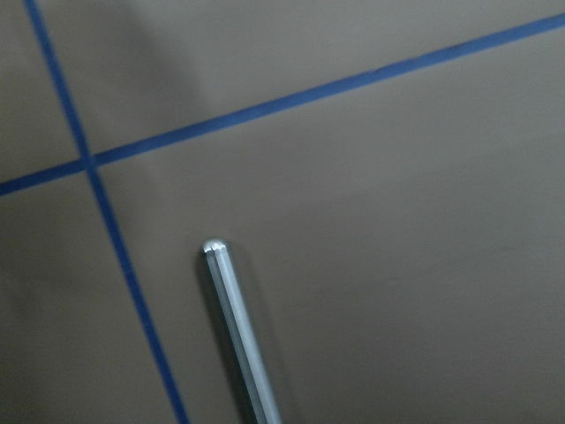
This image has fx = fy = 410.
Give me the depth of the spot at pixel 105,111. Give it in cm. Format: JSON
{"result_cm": 32.0}

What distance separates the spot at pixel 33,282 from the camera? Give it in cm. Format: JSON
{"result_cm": 34.0}

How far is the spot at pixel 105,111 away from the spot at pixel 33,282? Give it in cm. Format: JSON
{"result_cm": 15.4}

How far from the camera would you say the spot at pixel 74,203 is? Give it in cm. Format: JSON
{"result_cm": 33.0}

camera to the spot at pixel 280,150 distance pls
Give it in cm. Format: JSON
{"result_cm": 32.0}

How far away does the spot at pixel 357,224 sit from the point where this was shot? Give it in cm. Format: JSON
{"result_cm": 32.6}

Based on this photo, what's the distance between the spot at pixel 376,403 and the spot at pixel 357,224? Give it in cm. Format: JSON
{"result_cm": 15.3}

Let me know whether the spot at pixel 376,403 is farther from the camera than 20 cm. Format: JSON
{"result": true}

